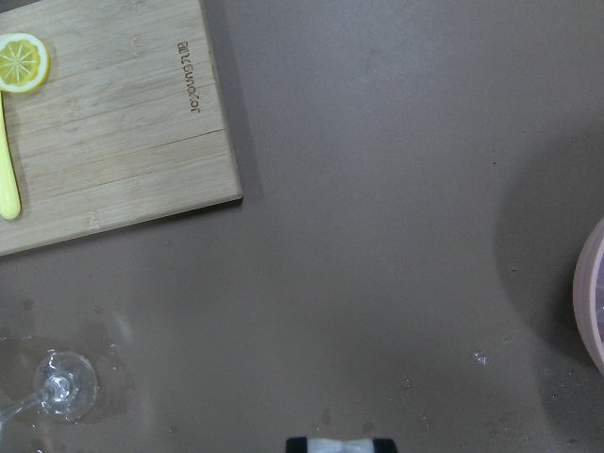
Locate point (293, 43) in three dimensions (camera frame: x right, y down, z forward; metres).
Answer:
(-0.010, -0.172, 0.415)

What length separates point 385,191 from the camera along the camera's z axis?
0.40 m

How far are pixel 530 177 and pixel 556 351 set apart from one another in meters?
0.15

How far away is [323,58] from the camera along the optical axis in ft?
1.35

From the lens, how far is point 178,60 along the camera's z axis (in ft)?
1.35

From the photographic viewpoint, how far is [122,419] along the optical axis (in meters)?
0.42

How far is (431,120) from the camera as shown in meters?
0.39

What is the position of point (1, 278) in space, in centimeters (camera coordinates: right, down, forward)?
(-30.8, 5.5, 44.3)

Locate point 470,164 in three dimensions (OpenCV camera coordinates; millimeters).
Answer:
(149, -54, 388)

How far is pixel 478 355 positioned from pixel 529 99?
229mm

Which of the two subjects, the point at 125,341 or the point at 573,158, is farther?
the point at 125,341

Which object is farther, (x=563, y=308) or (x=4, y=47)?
(x=4, y=47)

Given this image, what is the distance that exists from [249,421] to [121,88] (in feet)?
1.11

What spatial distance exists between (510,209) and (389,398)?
0.20 metres

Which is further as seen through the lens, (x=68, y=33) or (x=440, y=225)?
(x=68, y=33)

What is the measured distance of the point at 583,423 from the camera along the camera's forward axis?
365 mm

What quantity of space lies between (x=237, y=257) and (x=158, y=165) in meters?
0.11

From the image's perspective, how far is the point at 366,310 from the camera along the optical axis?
1.294ft

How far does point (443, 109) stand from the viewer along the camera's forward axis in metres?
0.39

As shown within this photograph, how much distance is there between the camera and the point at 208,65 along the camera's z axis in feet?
1.34

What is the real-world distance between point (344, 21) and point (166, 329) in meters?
0.34
